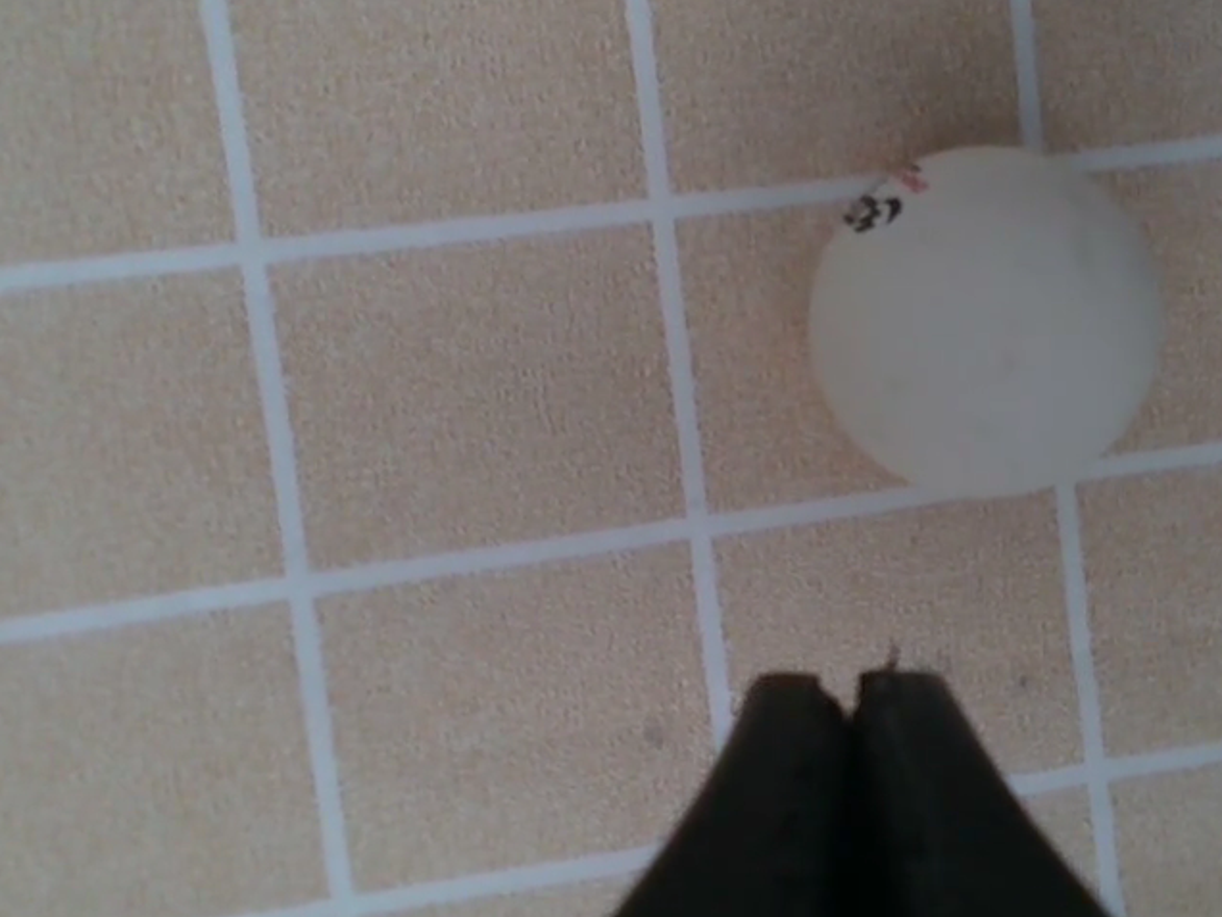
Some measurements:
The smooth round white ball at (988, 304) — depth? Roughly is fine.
7 in.

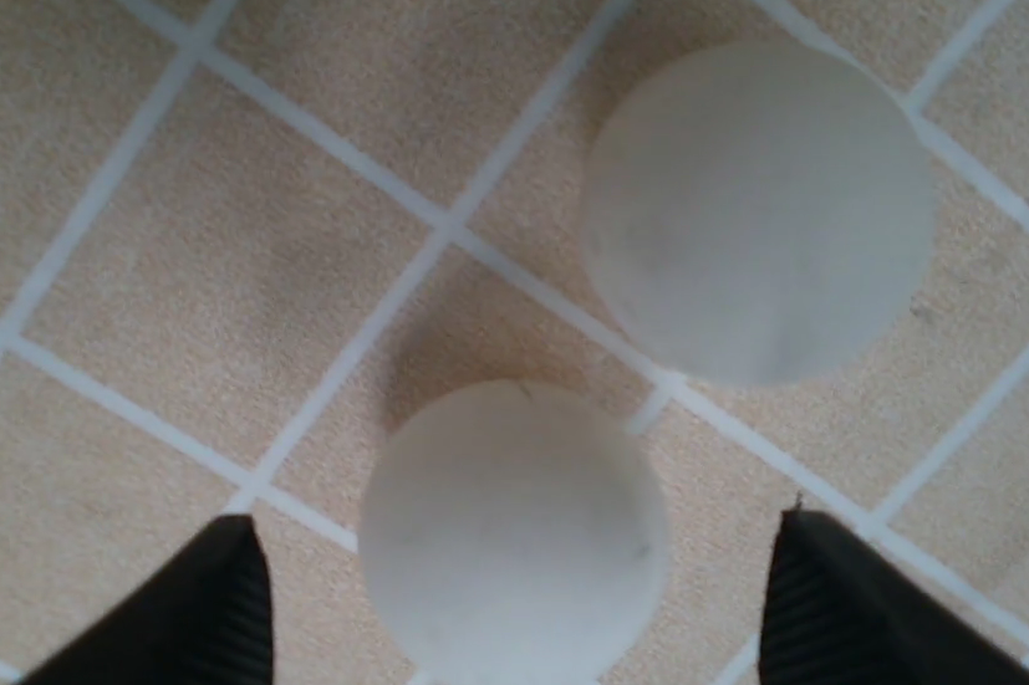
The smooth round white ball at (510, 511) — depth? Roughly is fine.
5 in.

